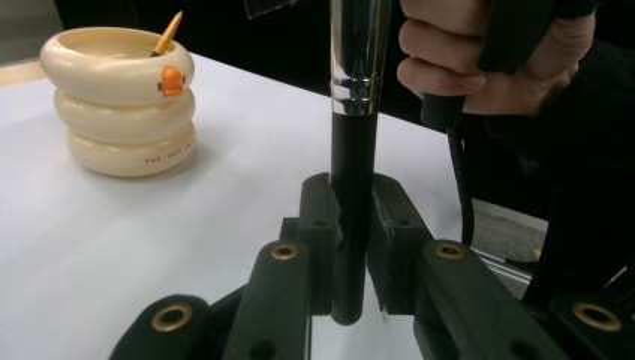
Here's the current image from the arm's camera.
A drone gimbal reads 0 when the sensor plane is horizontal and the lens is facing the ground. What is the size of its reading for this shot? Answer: 55°.
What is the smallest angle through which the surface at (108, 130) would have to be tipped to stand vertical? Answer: 1°.
